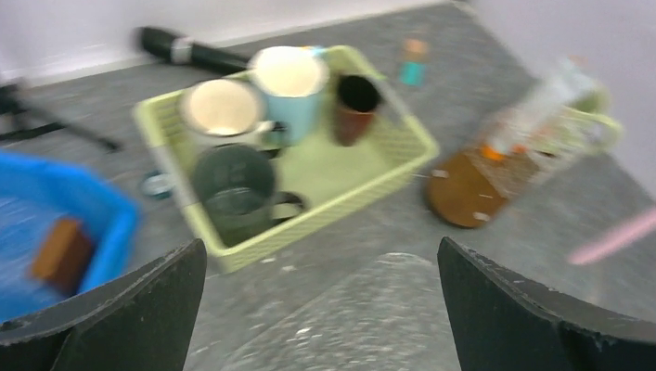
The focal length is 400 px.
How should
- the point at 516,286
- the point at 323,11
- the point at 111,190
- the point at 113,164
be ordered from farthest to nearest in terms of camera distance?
the point at 323,11
the point at 113,164
the point at 111,190
the point at 516,286

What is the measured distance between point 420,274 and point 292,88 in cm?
26.9

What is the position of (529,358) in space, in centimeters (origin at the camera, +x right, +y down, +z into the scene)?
(4.2, 3.6, 8.2)

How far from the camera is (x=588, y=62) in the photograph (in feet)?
2.324

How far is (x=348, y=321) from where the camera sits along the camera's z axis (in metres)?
0.441

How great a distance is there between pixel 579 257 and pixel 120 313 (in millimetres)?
616

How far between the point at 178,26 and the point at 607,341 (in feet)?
2.163

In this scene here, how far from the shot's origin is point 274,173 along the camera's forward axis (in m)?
0.422

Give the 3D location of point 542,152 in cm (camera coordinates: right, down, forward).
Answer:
(27.7, -4.2, 51.9)

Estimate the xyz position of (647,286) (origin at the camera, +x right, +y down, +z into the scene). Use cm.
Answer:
(44.3, 14.0, 54.7)

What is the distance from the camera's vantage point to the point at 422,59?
71.5 cm

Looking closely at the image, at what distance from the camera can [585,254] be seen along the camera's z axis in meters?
0.555

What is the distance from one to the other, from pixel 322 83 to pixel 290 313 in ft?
0.873

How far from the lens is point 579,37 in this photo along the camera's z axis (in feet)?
2.322

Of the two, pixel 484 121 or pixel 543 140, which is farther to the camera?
pixel 484 121

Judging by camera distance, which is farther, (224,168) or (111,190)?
(224,168)

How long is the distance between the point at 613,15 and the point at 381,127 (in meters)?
0.447

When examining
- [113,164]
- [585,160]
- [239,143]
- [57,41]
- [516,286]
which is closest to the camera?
[516,286]

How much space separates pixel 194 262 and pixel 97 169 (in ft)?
1.388

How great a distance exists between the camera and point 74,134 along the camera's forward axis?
502mm

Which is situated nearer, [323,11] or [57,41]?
[57,41]

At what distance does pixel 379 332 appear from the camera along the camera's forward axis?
44.1cm

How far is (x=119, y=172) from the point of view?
485 mm
